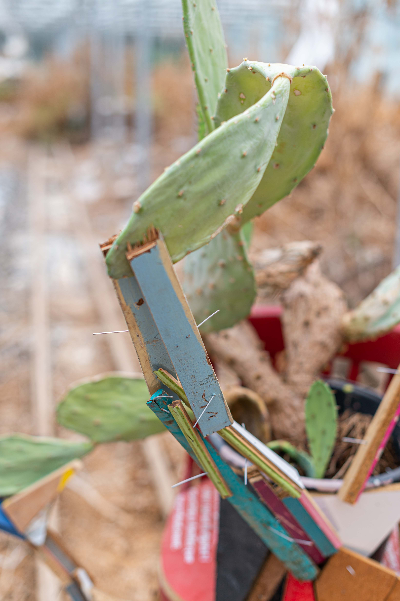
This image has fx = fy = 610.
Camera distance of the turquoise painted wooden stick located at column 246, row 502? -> 19.5in
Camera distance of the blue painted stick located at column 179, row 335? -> 15.6in
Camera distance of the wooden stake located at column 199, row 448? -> 17.5in
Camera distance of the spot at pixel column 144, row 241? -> 15.0in
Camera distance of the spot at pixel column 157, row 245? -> 14.8in
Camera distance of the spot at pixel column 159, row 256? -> 14.9in
